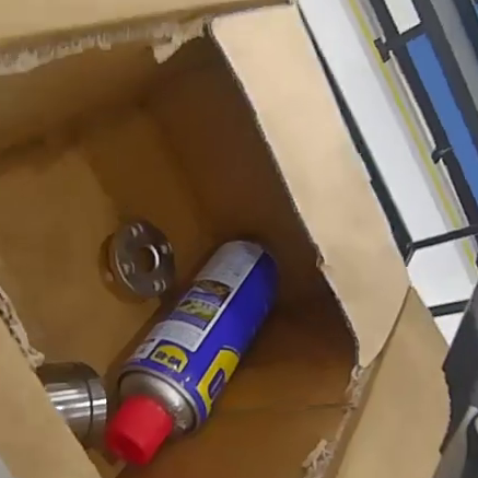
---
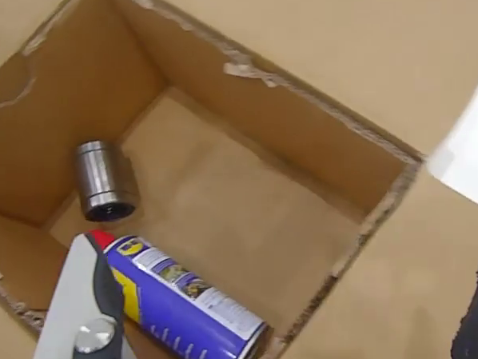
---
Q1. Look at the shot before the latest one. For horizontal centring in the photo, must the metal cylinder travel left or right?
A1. right

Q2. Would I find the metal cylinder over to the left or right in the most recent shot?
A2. left

